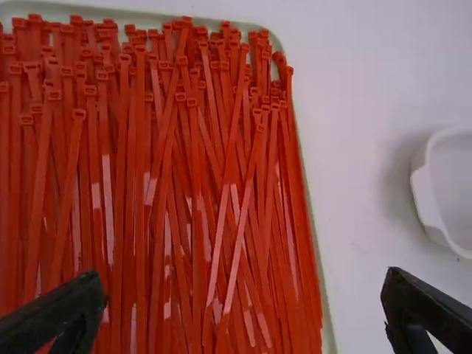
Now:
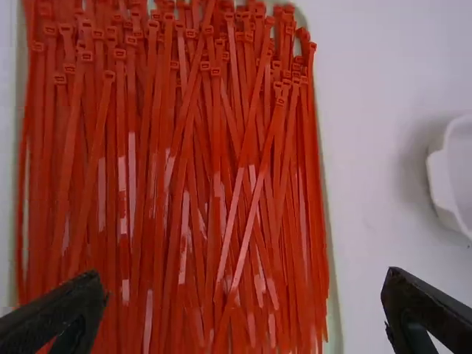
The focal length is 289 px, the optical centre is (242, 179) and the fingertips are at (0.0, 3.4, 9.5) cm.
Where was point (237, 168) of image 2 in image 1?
[220, 199]
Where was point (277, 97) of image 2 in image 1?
[257, 124]
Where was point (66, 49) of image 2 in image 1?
[32, 89]
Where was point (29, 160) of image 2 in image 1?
out of view
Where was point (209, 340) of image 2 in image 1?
out of view
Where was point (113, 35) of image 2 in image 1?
[83, 71]
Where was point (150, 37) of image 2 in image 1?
[122, 71]
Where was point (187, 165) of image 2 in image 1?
[167, 198]
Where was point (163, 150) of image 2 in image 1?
[141, 183]
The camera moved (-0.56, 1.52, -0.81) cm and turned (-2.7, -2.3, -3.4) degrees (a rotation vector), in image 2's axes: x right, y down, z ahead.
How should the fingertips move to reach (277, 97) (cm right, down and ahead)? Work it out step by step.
In image 1: (257, 124)
Lens distortion: small
Without the rotation = (257, 124) rotated by (2.7, 2.3, 3.4) degrees = (273, 111)
Disparity in y = 111 − 97 = 14 px
Pixels from centre = 111 − 179 = -68 px
Depth = (focal length × move down − pixels from centre × move ahead) ÷ disparity = (289 × 1.52 − (-68) × (-0.81)) ÷ 14 = (439.28 − 55.08) ÷ 14 = 384.2 ÷ 14 = 27.4 cm
Right of the camera = (x − centre x) × depth ÷ focal length = (277 − 242) × 27.4 ÷ 289 = 3.3 cm
Down from the camera = (y − centre y) × depth ÷ focal length = (97 − 179) × 27.4 ÷ 289 = -7.8 cm
From the fingertips = (right, down, depth) − fingertips = (3.3, -7.8, 27.4) − (0.0, 3.4, 9.5) = (3.3, -11.2, 17.9) cm
If I closed now, would that point be between the fingertips? no
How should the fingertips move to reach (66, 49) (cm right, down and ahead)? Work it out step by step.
In image 1: (32, 89)
Lens distortion: small
Without the rotation = (32, 89) rotated by (2.7, 2.3, 3.4) degrees = (52, 65)
Disparity in y = 65 − 49 = 16 px
Pixels from centre = 65 − 179 = -114 px
Depth = (focal length × move down − pixels from centre × move ahead) ÷ disparity = (289 × 1.52 − (-114) × (-0.81)) ÷ 16 = (439.28 − 92.34) ÷ 16 = 346.94 ÷ 16 = 21.7 cm
Right of the camera ≈ -13.4 cm
Down from the camera ≈ -9.9 cm
From the fingertips = (right, down, depth) − fingertips = (-13.4, -9.9, 21.7) − (0.0, 3.4, 9.5) = (-13.4, -13.3, 12.2) cm
If I closed now, would that point be between the fingertips? no
